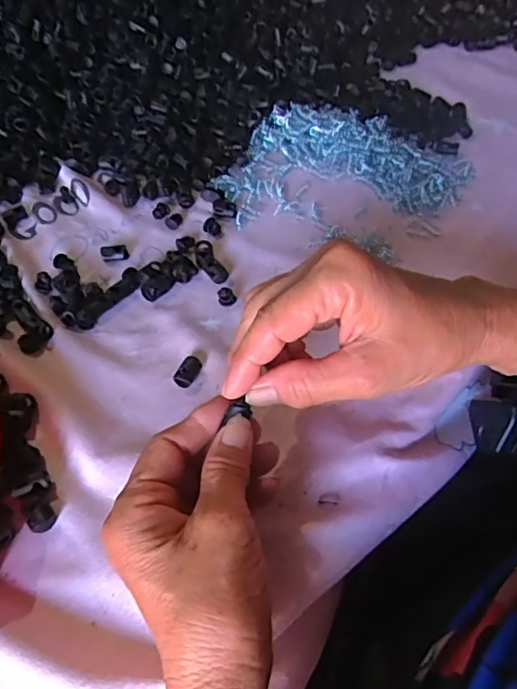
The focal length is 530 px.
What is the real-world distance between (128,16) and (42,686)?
1.776 feet

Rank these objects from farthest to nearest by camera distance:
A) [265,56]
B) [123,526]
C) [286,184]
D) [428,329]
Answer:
[265,56] > [286,184] > [428,329] > [123,526]

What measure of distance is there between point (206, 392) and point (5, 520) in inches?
5.45

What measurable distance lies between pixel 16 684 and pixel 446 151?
502mm

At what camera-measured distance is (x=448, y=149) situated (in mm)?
492

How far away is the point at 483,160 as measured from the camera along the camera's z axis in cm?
48.7

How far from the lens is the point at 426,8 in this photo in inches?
24.58

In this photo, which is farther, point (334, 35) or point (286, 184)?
point (334, 35)

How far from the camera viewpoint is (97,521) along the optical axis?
28.9cm

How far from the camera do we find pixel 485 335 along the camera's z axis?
10.44 inches

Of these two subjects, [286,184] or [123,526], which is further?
[286,184]

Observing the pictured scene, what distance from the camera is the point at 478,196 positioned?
45.7 cm

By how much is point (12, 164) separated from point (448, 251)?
381mm

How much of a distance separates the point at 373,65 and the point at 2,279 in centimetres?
44.8

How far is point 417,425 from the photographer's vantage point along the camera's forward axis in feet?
1.074

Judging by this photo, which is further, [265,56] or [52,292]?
[265,56]

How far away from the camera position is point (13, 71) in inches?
19.72

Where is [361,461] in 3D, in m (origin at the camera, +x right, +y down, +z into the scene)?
(0.059, 0.068, 0.303)

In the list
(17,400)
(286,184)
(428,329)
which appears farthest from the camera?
(286,184)

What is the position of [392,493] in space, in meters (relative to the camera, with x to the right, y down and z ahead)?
(0.077, 0.086, 0.303)

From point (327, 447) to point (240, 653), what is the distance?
0.450ft

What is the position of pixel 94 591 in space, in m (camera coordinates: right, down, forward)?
(-0.084, 0.127, 0.265)

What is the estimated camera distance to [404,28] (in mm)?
616
